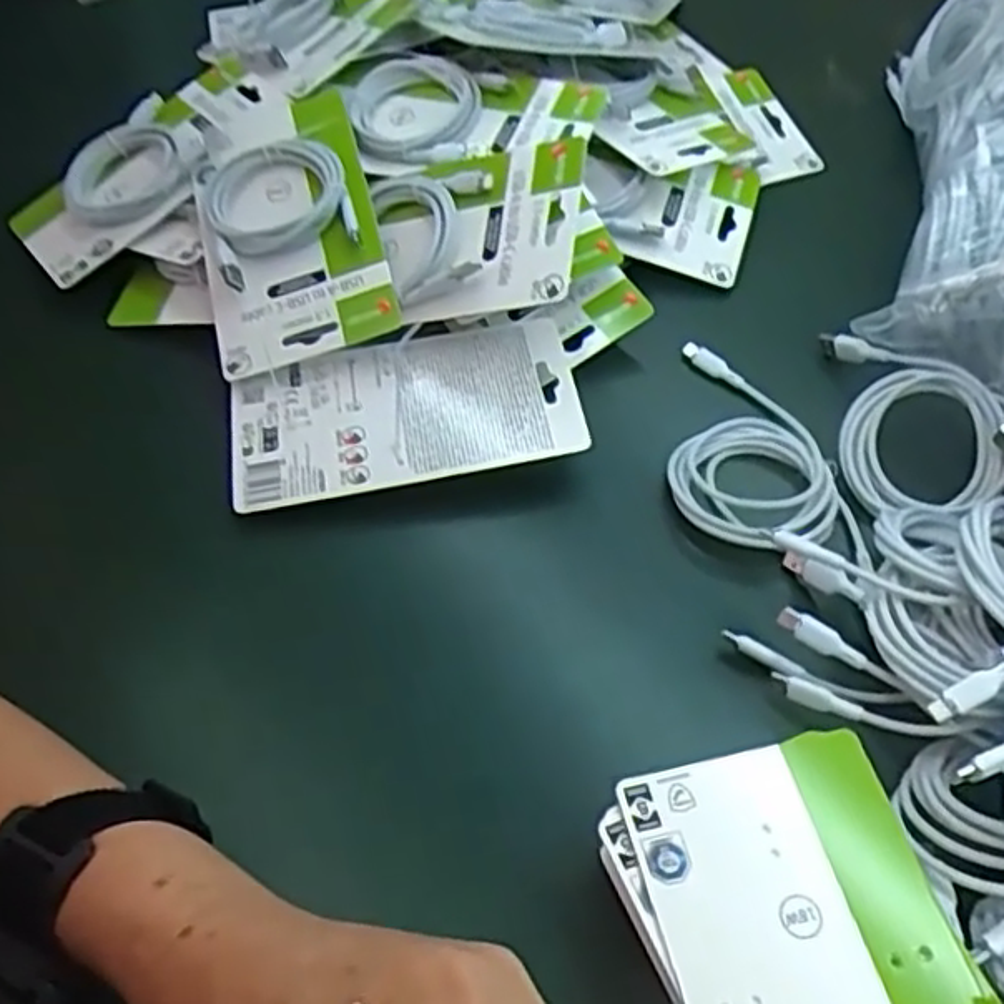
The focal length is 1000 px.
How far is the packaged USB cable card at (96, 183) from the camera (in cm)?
61.8
